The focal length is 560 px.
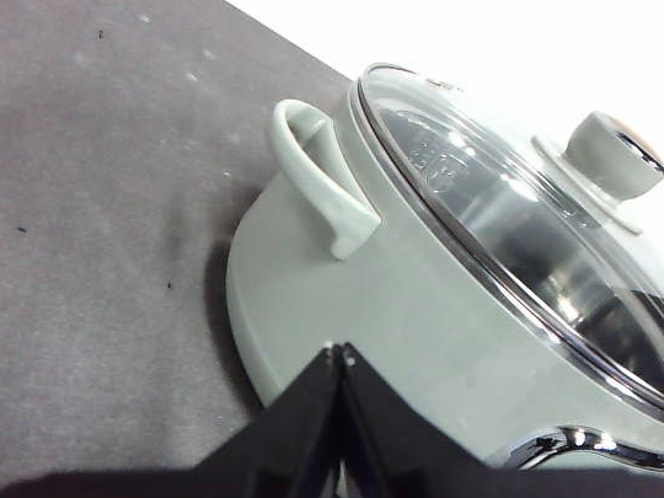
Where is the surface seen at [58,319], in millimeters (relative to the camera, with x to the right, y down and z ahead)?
(-117, 30, 241)

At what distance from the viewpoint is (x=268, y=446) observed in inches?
3.33

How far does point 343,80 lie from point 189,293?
0.54 metres

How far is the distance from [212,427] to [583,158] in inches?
8.24

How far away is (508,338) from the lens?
0.618 feet

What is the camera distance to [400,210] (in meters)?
0.20

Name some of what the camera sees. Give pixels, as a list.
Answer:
- lid (526, 230)

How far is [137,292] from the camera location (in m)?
0.28

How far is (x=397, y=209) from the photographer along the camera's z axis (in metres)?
0.20

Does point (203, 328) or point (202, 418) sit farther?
point (203, 328)

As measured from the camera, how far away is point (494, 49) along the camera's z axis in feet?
2.60

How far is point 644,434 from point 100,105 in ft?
1.18

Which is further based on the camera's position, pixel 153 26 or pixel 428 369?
pixel 153 26

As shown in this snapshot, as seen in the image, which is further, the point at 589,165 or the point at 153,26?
the point at 153,26

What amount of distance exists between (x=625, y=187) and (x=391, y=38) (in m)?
0.59

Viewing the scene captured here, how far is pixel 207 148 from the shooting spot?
41.7 centimetres

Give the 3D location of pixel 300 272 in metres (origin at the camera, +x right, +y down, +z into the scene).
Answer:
(-0.013, 0.010, 0.234)

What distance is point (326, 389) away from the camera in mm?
106
